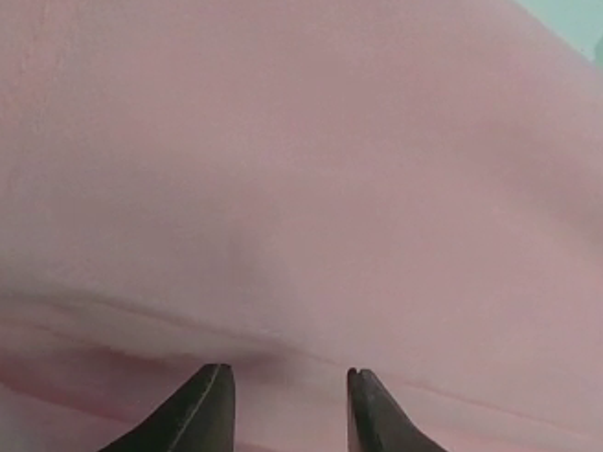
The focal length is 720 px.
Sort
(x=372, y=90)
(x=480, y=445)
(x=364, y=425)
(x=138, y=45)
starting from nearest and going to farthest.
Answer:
(x=364, y=425) < (x=138, y=45) < (x=372, y=90) < (x=480, y=445)

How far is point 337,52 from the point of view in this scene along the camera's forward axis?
0.579 feet

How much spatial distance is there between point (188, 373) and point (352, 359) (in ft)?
0.143

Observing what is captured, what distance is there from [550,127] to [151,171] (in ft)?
0.374

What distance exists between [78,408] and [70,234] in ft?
0.131

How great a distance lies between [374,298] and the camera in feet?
0.616

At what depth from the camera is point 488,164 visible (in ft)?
0.649

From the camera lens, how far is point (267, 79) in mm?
170

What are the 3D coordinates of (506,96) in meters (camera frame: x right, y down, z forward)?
(0.056, -0.035, 0.196)

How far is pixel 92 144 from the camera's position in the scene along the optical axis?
0.153m

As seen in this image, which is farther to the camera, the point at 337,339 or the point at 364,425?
the point at 337,339

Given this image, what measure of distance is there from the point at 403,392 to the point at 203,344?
6.0 cm

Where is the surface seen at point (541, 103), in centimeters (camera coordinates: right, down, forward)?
(6.8, -3.4, 20.1)

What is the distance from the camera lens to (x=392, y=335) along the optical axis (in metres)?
0.191

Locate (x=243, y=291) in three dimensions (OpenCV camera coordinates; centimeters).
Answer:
(-1.4, 1.6, 17.0)

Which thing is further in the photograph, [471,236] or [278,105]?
[471,236]

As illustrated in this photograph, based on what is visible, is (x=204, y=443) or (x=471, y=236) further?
(x=471, y=236)

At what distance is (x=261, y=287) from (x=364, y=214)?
33mm

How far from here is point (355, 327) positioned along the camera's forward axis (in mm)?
186

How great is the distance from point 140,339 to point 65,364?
0.055 feet

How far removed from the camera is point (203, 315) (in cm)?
16.6

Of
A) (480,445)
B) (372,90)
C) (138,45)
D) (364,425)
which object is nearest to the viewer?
(364,425)

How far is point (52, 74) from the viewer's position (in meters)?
0.150
